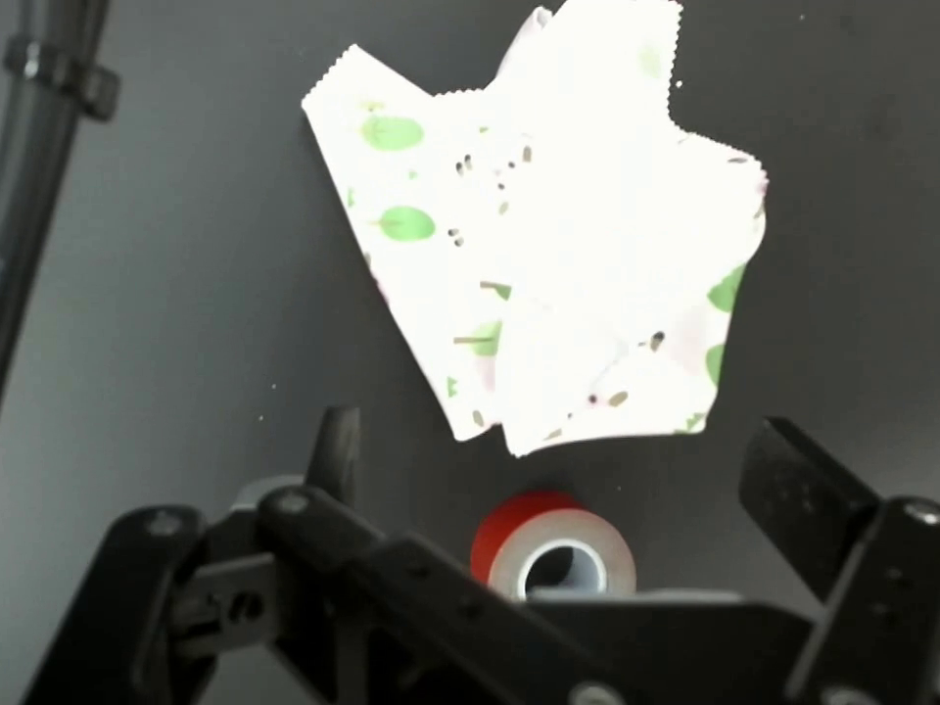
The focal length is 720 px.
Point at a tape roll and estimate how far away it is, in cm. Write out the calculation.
Position in the image: (549, 549)
Opposite edges: (472, 548), (626, 542)
Size in pixels = sqrt((626 - 472)^2 + (548 - 542)^2) = 154 px
Actual size ≈ 5.3 cm
Distance = focal length * actual size / size in pixels = 720 * 5.3 / 154 = 24.8 cm
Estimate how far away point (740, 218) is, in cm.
19.7
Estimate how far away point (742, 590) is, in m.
0.29
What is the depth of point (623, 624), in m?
0.09
